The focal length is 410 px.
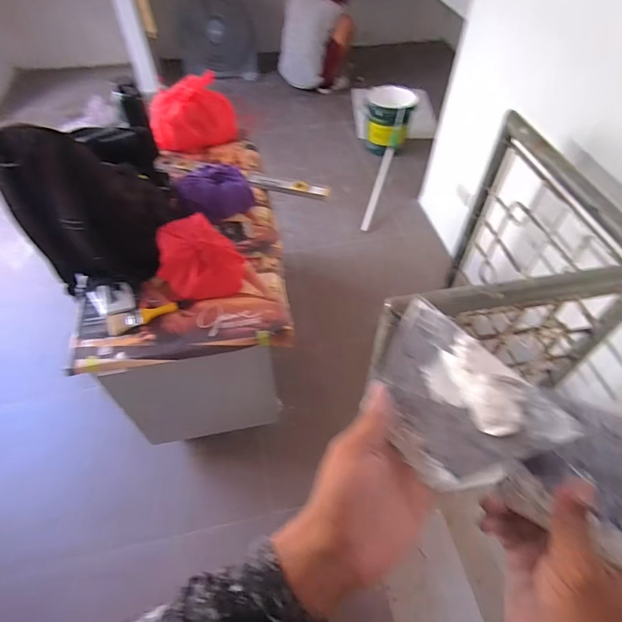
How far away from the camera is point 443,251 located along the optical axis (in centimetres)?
234.5

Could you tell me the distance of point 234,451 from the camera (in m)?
1.658

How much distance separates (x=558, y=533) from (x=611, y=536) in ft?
0.116

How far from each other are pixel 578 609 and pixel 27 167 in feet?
3.697

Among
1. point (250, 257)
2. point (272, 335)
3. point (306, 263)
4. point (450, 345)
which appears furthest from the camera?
point (306, 263)

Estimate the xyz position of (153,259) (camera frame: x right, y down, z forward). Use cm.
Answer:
(-42.8, -13.9, 110.5)

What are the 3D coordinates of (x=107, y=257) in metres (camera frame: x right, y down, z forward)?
(-0.514, -0.136, 1.028)

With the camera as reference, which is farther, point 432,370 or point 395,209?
point 395,209

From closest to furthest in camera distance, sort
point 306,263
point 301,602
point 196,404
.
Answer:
1. point 301,602
2. point 196,404
3. point 306,263

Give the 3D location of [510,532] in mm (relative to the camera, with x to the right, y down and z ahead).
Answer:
(154, 171, 314)

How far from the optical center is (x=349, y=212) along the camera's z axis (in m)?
2.433

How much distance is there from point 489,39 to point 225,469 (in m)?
2.117

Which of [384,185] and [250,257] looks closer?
[250,257]

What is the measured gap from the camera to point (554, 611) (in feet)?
0.833

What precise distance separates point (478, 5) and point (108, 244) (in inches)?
72.04

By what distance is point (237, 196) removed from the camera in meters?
1.275

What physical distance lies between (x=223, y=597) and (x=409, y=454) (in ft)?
0.511

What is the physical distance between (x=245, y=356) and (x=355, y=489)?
1385 millimetres

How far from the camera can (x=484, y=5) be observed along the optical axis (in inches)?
67.34

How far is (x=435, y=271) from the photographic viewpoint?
7.262ft

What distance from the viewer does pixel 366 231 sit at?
2.358 metres

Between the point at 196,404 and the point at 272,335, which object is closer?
the point at 272,335

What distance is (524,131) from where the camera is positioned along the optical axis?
1.179m
